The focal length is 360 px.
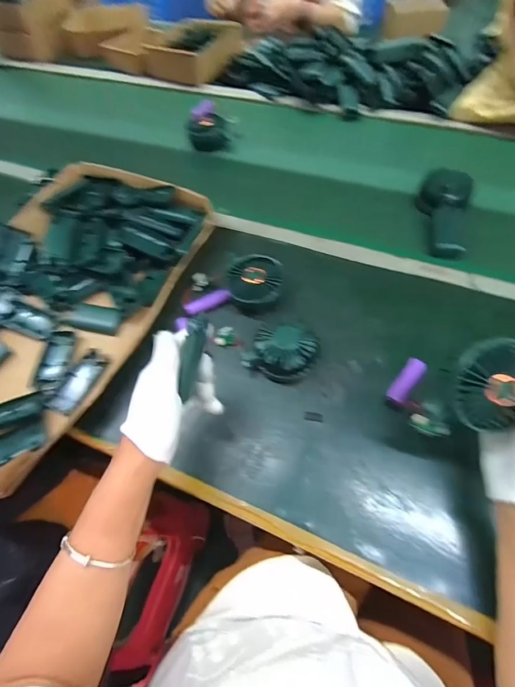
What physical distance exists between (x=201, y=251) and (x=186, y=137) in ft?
1.16

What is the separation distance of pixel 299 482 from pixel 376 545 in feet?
0.33

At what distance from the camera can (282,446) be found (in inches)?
17.49

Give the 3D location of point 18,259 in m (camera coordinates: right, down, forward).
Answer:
(-0.389, -0.137, 0.582)

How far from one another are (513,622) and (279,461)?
0.828 ft

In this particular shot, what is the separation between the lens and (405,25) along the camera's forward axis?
6.837 feet

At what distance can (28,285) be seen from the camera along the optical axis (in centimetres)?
57.8

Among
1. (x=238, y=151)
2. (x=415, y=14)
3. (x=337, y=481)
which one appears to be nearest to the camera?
(x=337, y=481)

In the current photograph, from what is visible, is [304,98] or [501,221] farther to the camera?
[304,98]

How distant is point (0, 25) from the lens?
104.4cm

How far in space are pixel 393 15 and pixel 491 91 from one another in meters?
2.00

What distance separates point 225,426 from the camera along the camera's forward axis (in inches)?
19.11

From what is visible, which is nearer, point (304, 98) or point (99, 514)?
point (99, 514)

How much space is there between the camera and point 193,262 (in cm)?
59.9

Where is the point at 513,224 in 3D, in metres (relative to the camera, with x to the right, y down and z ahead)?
(0.487, -0.226, 0.681)

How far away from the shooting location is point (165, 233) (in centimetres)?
60.1

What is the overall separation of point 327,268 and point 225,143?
447mm

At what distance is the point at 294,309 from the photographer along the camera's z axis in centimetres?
53.1

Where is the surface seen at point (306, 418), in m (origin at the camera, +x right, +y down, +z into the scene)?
(0.062, 0.095, 0.453)

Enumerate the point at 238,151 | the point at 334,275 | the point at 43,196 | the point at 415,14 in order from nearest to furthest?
the point at 334,275 → the point at 43,196 → the point at 238,151 → the point at 415,14

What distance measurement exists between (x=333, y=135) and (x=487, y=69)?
0.31m

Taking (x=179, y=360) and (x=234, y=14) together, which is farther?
(x=234, y=14)

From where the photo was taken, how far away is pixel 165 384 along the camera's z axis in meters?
0.34
